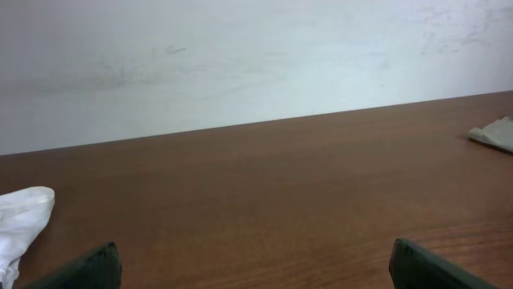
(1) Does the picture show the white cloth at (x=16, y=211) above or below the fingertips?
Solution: Above
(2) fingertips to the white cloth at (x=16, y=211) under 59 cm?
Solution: Yes
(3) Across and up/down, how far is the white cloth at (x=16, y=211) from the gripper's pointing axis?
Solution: 29.8 cm to the left, 14.1 cm down
